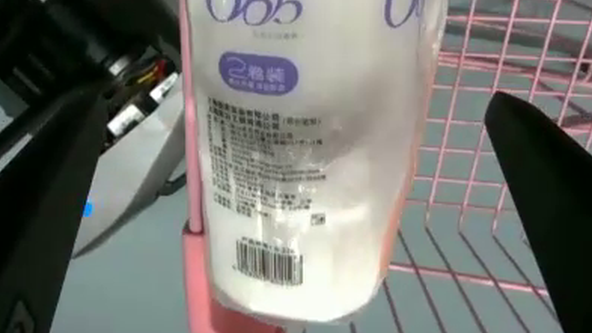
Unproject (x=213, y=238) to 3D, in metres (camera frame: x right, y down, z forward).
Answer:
(-0.034, 0.029, 0.200)

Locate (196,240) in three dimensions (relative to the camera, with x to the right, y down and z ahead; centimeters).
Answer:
(-4.7, 3.4, 22.9)

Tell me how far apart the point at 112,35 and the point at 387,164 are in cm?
63.6

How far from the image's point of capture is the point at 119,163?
0.804 m

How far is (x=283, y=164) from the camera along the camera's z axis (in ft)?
0.541

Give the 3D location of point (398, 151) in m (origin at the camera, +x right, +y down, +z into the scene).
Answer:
(0.036, -0.006, 0.181)

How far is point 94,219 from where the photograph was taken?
0.841 meters

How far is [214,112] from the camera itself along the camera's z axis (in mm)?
164

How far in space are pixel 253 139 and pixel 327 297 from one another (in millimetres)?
73

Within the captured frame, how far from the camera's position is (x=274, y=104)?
154 millimetres

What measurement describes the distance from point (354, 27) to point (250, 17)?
30 mm

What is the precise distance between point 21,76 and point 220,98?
67.1 centimetres

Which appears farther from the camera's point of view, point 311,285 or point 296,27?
point 311,285

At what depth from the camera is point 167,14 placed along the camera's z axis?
2.176ft

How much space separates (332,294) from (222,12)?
0.114 metres

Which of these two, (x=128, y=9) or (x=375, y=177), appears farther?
(x=128, y=9)

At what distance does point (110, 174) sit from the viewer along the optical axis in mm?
812

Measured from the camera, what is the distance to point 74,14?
683 millimetres

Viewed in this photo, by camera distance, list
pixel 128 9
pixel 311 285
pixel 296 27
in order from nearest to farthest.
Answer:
pixel 296 27
pixel 311 285
pixel 128 9

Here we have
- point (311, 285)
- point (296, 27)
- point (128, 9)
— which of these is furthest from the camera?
point (128, 9)

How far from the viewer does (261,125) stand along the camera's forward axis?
159mm

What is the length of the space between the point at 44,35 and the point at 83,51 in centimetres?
6.1

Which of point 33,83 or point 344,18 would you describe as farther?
point 33,83
